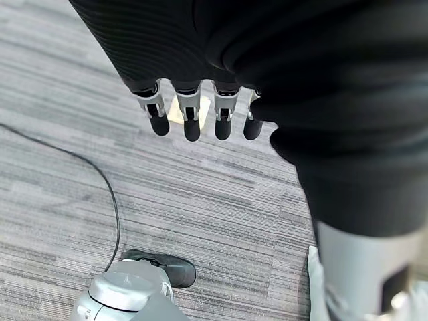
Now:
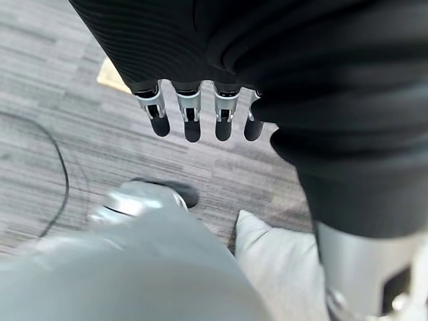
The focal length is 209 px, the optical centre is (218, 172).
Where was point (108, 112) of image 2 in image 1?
[179, 149]
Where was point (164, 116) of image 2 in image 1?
on the gripper
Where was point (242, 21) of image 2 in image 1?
on the gripper
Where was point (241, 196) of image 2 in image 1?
[309, 230]
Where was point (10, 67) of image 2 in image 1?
[84, 106]
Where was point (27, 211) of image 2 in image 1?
[110, 250]
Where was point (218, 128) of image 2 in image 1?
on the gripper
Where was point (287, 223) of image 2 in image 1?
hidden
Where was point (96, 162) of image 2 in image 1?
[171, 200]
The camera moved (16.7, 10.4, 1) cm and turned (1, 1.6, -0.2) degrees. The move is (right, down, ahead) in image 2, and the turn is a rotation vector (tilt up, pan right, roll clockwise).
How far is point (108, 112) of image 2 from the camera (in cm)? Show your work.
Same point in image 1: (179, 149)
Lens distortion: small
Without the rotation = (179, 149) rotated by (-1, -1.6, 0.2) degrees = (173, 152)
Shift in x = 173 - 108 = 65 px
Pixels from centre = 173 - 218 = -45 px
Depth = (focal length * move right - pixels from centre * move ahead) / shift = (209 * 16.7 - (-45) * 1) / 65 = (3490.3 - (-45)) / 65 = 3535.3 / 65 = 54.4 cm
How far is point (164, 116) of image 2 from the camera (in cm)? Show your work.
Same point in image 1: it moves with the camera, so can't triangulate
Depth: about 16.6 cm
